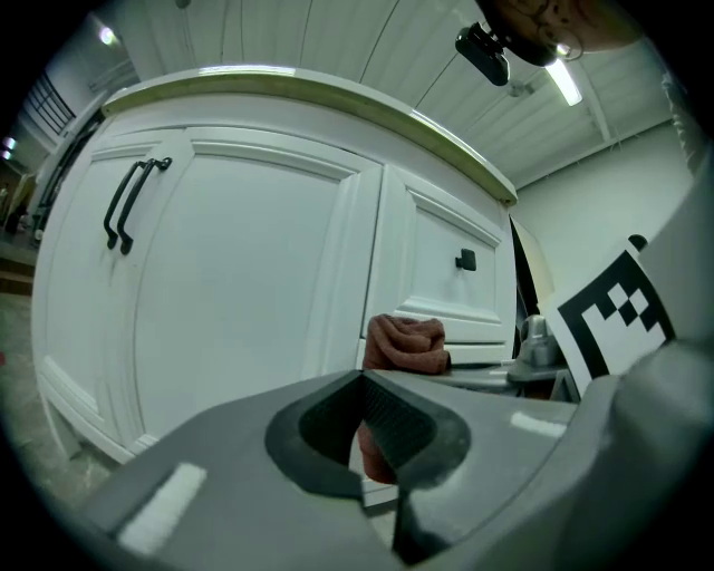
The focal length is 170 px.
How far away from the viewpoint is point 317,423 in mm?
63

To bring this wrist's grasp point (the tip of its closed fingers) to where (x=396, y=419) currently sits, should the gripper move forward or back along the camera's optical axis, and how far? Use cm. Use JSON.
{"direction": "back", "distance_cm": 3.9}

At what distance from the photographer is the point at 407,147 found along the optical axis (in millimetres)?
226

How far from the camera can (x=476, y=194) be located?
27.3 centimetres

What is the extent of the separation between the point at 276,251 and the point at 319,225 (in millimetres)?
52

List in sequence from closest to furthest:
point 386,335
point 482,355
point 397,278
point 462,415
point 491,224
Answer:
1. point 462,415
2. point 386,335
3. point 397,278
4. point 482,355
5. point 491,224

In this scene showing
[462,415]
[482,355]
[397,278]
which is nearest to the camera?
[462,415]

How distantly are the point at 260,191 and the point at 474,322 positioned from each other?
1.080 feet

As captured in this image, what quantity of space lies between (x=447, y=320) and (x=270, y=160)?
297 mm

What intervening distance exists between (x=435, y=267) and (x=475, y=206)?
0.182 m

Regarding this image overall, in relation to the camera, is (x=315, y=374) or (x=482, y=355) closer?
(x=315, y=374)

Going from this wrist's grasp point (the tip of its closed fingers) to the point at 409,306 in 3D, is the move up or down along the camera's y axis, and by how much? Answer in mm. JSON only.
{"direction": "up", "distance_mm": 31}

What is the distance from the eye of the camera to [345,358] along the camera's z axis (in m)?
0.158

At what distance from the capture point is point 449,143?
0.220 metres

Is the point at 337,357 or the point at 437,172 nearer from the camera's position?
the point at 337,357

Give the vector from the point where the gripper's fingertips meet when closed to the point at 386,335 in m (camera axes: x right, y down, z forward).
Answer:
(0.015, -0.016, 0.014)

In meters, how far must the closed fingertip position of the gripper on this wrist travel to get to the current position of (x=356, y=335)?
0.055

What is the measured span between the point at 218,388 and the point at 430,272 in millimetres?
271

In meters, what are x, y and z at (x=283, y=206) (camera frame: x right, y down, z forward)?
(-0.077, -0.084, 0.160)

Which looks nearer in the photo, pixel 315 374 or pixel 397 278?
pixel 315 374

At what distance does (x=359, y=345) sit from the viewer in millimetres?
163

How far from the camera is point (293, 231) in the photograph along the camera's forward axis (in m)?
0.161

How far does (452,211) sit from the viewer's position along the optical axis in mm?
225

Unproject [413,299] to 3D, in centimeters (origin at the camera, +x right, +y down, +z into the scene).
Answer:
(6.6, 1.6, 19.1)

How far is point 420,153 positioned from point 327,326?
1.014 feet

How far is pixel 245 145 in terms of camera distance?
145 millimetres

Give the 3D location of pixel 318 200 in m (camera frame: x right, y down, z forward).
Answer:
(-0.043, -0.096, 0.173)
